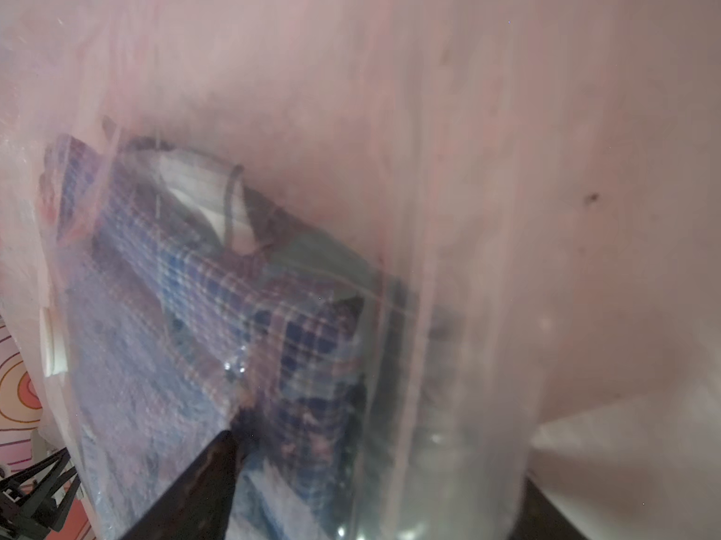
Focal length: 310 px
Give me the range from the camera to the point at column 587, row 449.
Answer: ~8.0 centimetres
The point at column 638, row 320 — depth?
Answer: ~6.9 centimetres
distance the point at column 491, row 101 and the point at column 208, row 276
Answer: ~8.6 centimetres
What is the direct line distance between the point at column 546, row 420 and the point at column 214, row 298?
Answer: ~9.5 centimetres
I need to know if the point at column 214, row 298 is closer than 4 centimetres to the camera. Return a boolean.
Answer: false
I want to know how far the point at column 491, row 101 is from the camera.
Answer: ~7.4 centimetres
